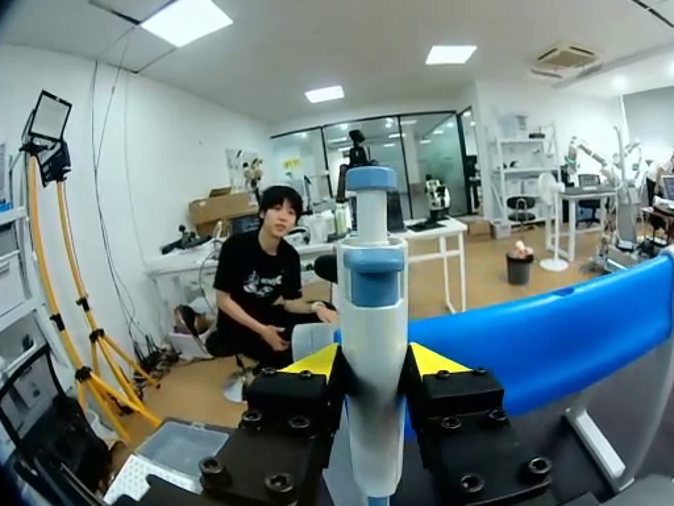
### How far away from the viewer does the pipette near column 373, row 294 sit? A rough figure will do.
4 inches.

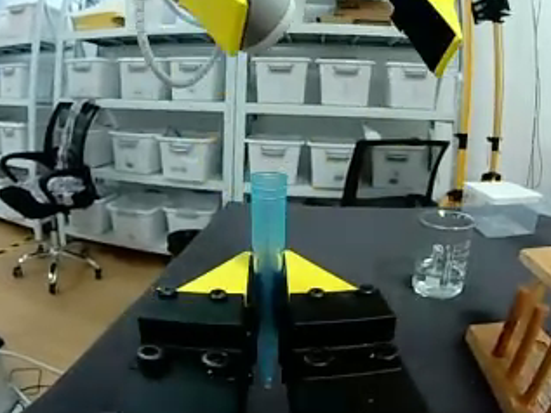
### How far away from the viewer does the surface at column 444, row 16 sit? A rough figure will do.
5 inches.

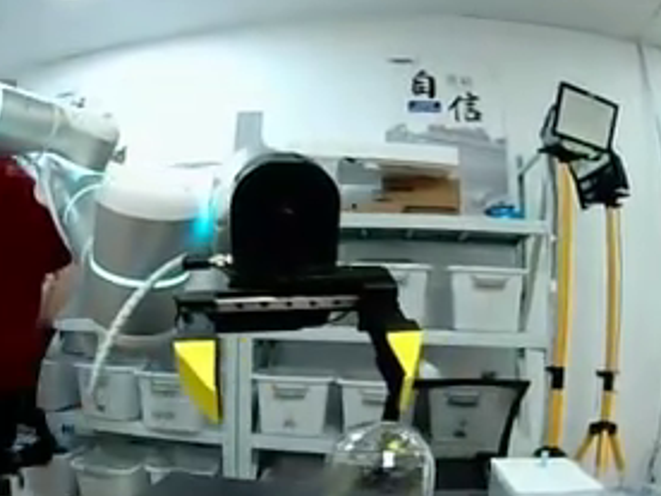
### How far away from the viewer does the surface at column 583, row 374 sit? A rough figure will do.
83 inches.

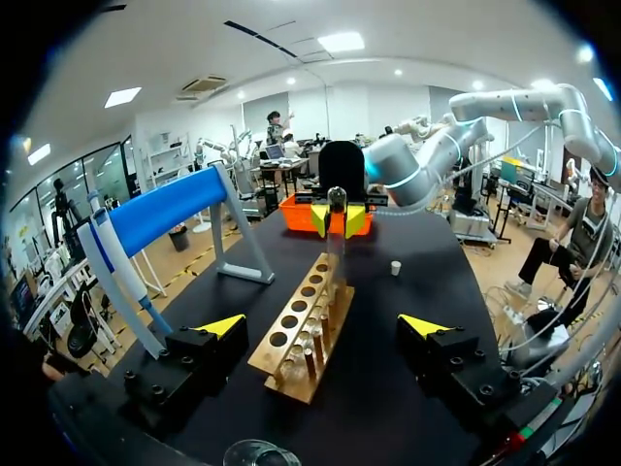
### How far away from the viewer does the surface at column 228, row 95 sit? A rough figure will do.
145 inches.

